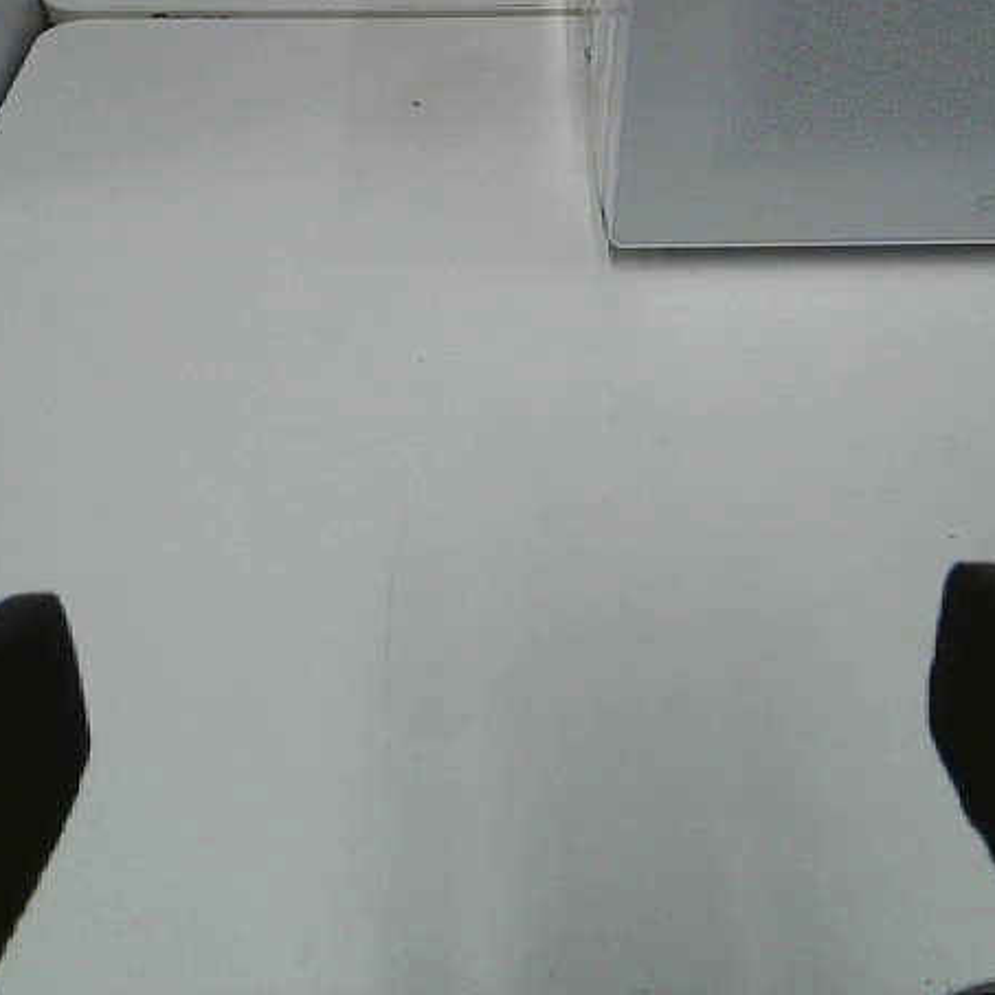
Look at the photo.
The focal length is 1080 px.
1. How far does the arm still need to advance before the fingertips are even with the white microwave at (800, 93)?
Approximately 0.387 m
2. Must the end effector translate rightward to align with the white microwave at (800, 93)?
Yes
